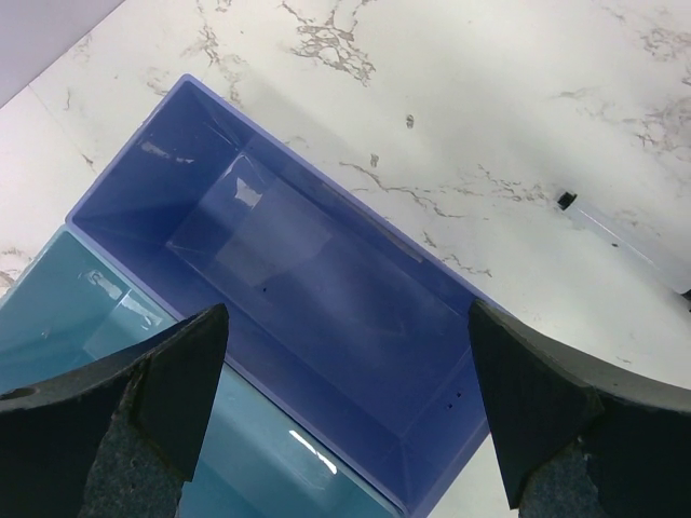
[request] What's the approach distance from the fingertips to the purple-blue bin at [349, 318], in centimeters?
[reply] About 3.2 cm
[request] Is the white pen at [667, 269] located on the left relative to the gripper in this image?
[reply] No
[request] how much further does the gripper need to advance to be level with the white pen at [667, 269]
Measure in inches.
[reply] About 1.9 in
